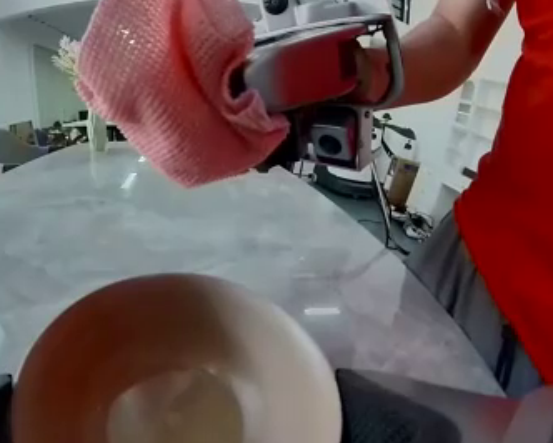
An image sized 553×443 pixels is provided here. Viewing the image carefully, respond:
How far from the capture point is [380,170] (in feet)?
12.321

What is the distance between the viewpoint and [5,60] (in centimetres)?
214.4

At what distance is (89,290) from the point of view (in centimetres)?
15.5

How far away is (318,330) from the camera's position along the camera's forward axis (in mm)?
186

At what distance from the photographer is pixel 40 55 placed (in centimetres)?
301.6

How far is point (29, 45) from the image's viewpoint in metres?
2.623

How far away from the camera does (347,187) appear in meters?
3.608

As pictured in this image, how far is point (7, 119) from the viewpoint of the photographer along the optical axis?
94.75 inches

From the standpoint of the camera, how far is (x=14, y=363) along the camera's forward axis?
80 millimetres
